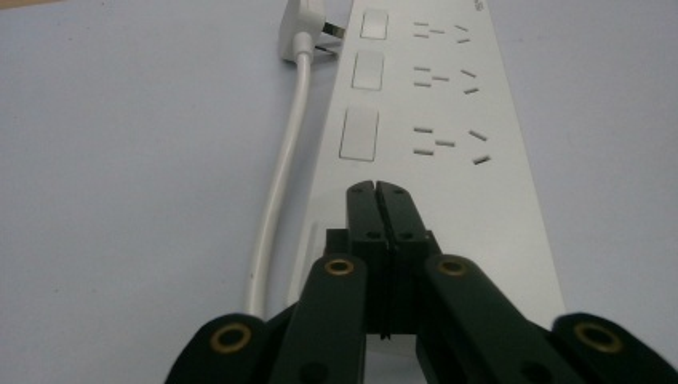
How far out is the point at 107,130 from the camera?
0.580 feet

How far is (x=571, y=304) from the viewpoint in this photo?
0.13m

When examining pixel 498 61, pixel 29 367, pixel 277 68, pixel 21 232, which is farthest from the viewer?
pixel 277 68

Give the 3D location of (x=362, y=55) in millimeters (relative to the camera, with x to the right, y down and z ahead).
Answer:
(12, -70, 178)

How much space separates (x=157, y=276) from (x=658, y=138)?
0.25 metres

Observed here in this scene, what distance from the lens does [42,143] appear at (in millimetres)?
170

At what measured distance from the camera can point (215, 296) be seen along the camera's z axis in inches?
5.05

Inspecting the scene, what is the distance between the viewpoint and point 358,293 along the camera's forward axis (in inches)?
2.51

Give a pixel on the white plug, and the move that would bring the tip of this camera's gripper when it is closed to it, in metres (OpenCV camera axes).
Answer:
(301, 24), offset (-0.030, -0.099, 0.076)

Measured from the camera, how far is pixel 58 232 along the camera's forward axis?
14.2 cm

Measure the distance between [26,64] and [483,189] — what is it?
265mm

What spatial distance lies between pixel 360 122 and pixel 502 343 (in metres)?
0.11

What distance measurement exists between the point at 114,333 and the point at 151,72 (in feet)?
0.50

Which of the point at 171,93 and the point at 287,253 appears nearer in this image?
the point at 287,253

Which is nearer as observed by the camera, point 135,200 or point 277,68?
point 135,200

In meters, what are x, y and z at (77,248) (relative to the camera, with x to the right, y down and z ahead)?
(-0.105, 0.023, 0.138)

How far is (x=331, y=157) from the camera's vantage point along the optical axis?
0.14 m

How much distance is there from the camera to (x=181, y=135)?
176 millimetres
